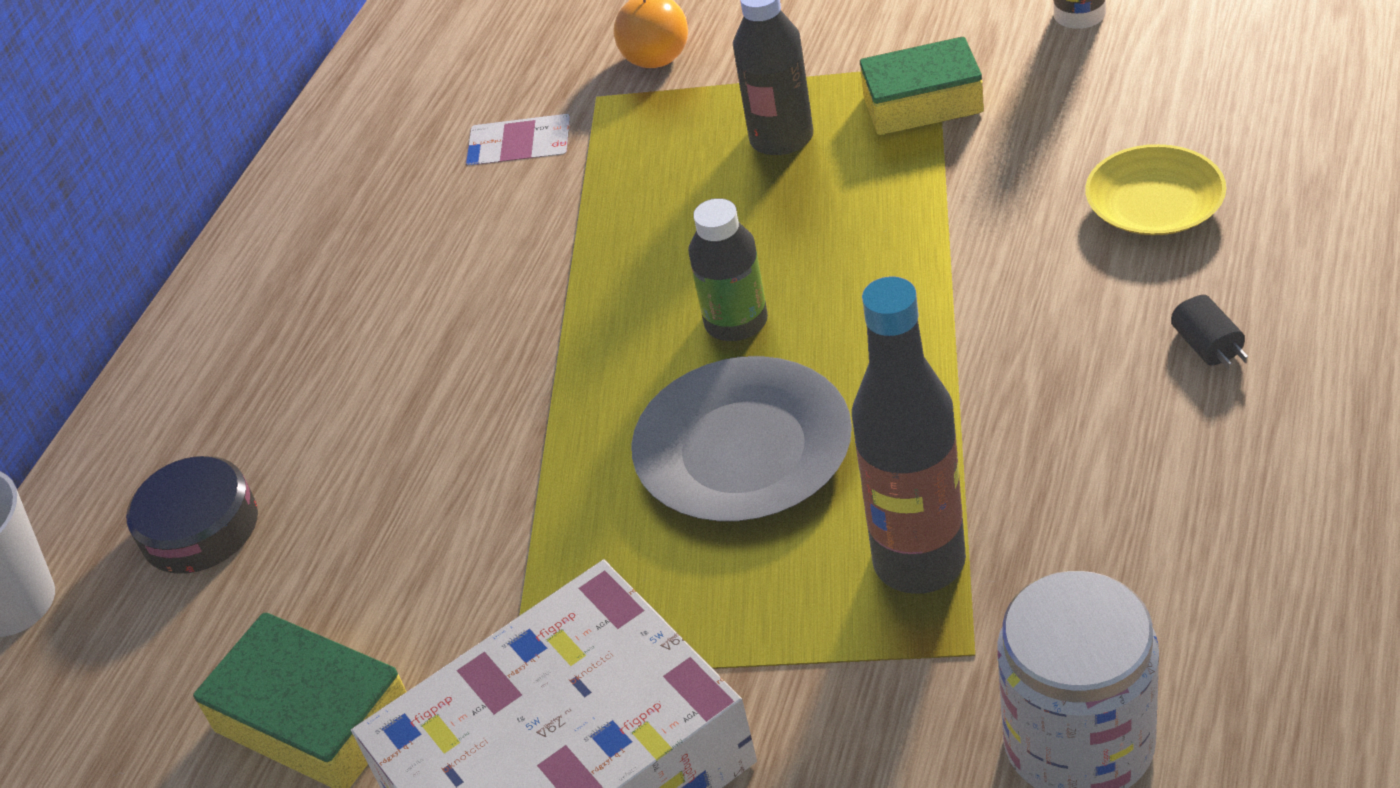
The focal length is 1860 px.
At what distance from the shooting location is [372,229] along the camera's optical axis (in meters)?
1.519

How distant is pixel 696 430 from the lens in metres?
1.297

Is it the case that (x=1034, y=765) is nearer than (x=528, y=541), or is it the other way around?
(x=1034, y=765)

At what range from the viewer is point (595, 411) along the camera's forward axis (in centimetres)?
133.1

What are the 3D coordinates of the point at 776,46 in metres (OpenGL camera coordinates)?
(0.059, 0.268, -1.432)

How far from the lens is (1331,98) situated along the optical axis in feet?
4.746

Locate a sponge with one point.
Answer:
(922,85)

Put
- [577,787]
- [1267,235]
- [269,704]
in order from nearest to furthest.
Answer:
[577,787]
[269,704]
[1267,235]

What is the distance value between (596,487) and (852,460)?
0.177 metres

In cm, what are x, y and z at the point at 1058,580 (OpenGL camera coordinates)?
(19.8, -10.3, -102.8)

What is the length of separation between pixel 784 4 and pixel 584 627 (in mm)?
740

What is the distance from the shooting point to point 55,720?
1.213m

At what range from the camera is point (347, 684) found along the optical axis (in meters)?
1.145

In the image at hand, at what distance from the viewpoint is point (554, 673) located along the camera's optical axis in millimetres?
1092

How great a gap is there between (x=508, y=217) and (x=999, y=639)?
63.6 centimetres

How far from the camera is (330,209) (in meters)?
1.547

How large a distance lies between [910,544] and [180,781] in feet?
1.572

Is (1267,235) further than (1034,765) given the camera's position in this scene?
Yes
